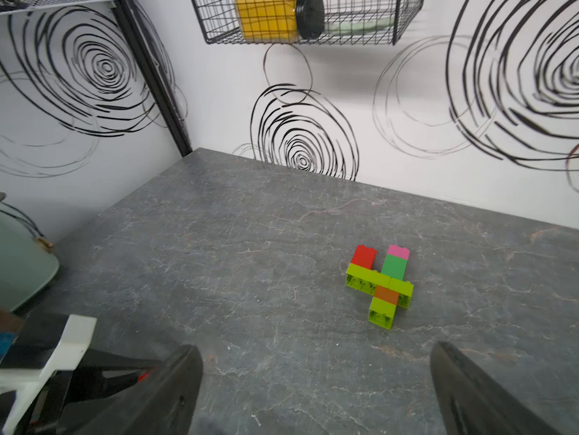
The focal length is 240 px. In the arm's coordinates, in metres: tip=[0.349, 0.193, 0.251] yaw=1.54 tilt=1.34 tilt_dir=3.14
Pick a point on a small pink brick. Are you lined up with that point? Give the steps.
Small pink brick: at (396, 251)
Spot straight below the gripper: below the image
Offset right in the image ≈ 0.107 m
Offset up in the image ≈ 0.226 m
Image right, in the arm's axes = (cos(yaw), sin(yaw)) = (cos(1.54), sin(1.54)) = (0.031, 1.000)
Image up, in the arm's axes = (-sin(yaw), cos(yaw)) = (-1.000, 0.031)
Move = offset right · image right + offset up · image up = 0.107 · (0.031, 1.000) + 0.226 · (-1.000, 0.031) = (-0.223, 0.114) m
Target = tip + move = (0.349, 0.193) + (-0.223, 0.114) = (0.126, 0.307) m
Distance to move = √((-0.223)² + 0.114²) = 0.250 m
Lined up (within 0.02 m)? 0.250 ≥ 0.02, so no
